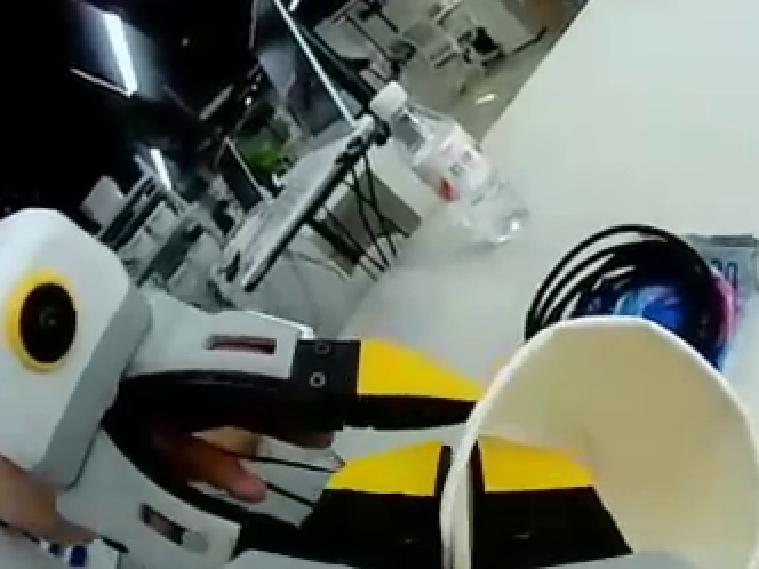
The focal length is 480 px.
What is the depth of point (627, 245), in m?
0.260
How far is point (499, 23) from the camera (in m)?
4.198
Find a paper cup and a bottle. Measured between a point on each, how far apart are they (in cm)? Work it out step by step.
Paper cup: at (609, 391), depth ≈ 11.7 cm
Bottle: at (446, 156), depth ≈ 40.5 cm
Gap across the image ≈ 10.9 cm
Depth gap = 40.5 - 11.7 = 28.8 cm
Straight-line distance = √(gap across the image² + depth gap²) = √(10.9² + 28.8²) = 30.8 cm
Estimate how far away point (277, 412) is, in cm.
14.5
